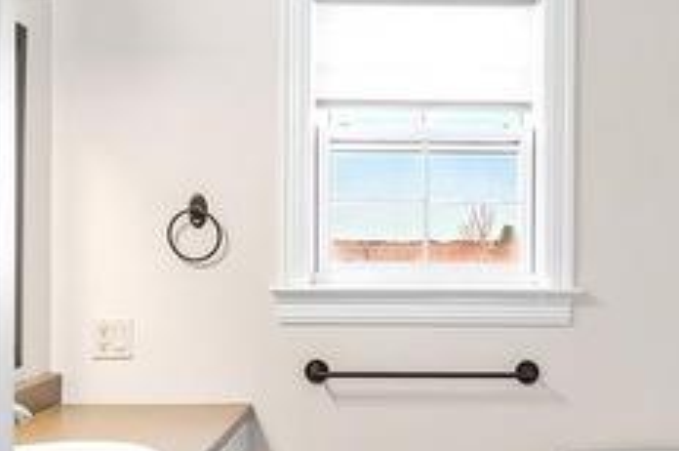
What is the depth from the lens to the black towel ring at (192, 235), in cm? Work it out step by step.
Opposite edges: (197, 192), (197, 268)
Real span across the view ≈ 22.4 cm
Span in the image = 268 − 192 = 76 px
Focal length ≈ 870 px
Depth = focal length × real span ÷ span in the image = 870 × 22.4 ÷ 76 = 256.4 cm
